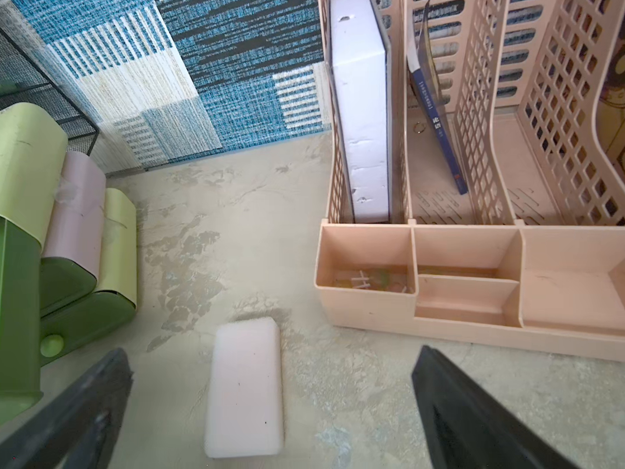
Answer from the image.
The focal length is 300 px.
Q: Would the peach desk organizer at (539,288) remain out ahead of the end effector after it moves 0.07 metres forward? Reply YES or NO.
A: YES
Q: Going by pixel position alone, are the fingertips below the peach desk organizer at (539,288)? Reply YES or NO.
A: YES
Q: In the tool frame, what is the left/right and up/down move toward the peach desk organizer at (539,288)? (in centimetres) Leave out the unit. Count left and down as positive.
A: [-23.9, 9.5]
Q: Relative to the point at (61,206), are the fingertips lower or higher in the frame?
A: lower
